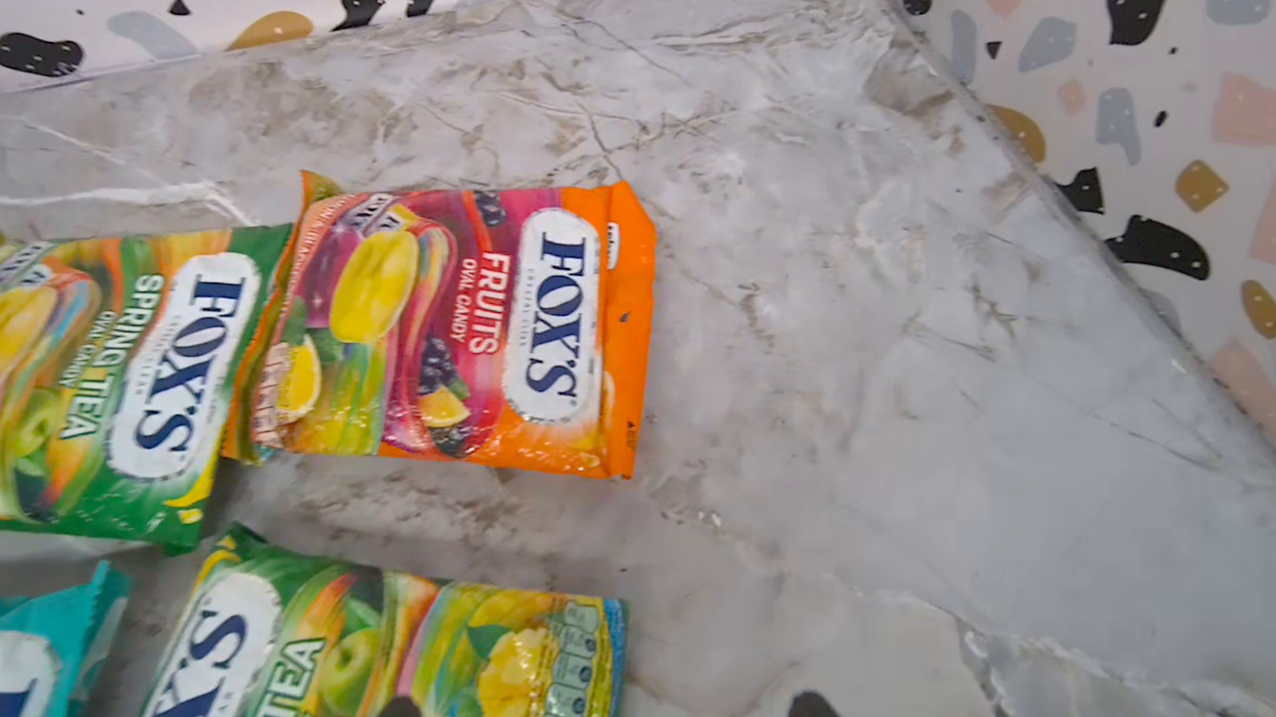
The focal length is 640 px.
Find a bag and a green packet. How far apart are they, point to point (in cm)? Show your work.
Bag: at (463, 326), depth ≈ 25.5 cm
Green packet: at (43, 412), depth ≈ 23.6 cm
Offset across the image ≈ 15.4 cm
Depth offset = 25.5 - 23.6 = 1.9 cm
Distance = √(offset across the image² + depth offset²) = √(15.4² + 1.9²) = 15.5 cm
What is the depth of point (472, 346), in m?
0.252
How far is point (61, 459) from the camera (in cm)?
23.1
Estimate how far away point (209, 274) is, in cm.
27.3
